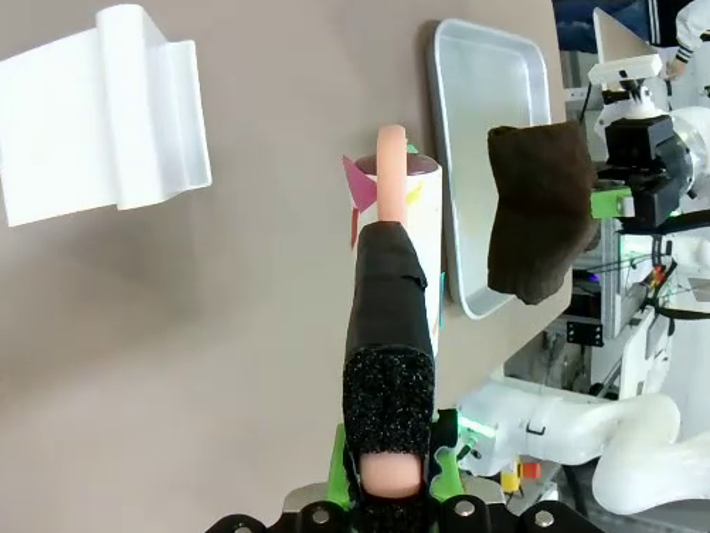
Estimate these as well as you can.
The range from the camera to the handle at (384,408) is 10.1 cm.
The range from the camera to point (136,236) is 33.2 cm.
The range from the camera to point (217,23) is 35.9 cm.
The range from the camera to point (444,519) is 9.5 cm.
